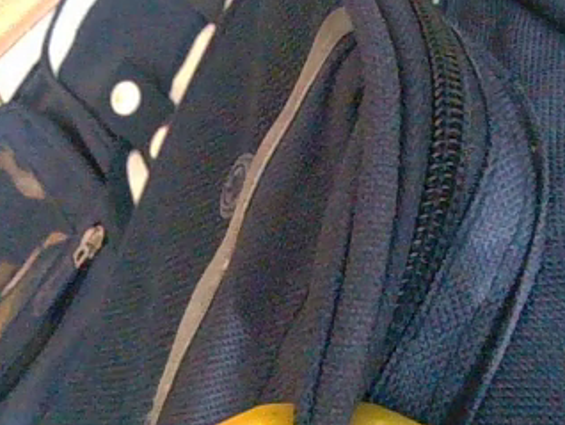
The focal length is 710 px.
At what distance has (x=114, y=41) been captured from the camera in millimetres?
329

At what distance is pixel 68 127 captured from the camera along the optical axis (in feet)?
1.14

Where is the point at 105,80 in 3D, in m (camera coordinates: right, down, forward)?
(-0.083, -0.062, 0.330)

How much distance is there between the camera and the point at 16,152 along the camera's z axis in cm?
35.2

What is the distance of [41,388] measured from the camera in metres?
0.29

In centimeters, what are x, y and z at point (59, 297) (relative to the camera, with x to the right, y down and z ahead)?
(-9.5, 3.6, 30.3)

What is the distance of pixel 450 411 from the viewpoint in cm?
9.7

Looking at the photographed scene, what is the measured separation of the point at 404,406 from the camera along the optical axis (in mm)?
95

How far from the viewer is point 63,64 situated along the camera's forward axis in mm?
348

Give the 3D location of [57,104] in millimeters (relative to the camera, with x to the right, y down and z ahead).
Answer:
(-112, -54, 352)

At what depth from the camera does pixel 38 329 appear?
0.30 m

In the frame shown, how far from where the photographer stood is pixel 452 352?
0.318 feet
